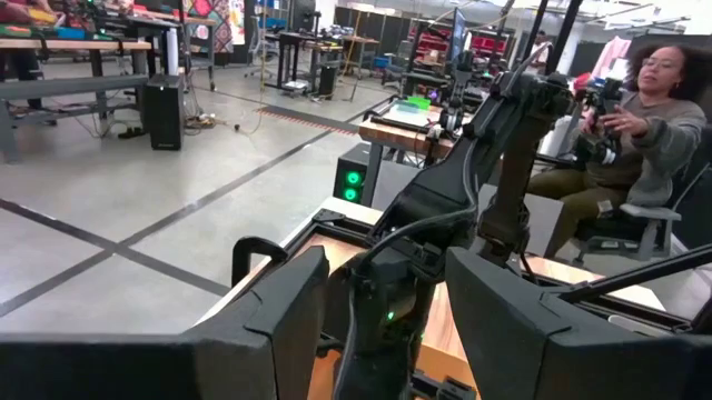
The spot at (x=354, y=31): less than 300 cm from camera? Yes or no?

No

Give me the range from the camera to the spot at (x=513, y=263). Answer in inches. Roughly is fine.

~29 in

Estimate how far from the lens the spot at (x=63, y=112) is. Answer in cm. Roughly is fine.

~312 cm

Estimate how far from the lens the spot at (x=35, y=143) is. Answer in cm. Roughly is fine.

~297 cm

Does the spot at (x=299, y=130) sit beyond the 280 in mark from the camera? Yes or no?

No

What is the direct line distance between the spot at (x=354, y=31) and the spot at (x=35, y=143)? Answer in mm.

~3873 mm

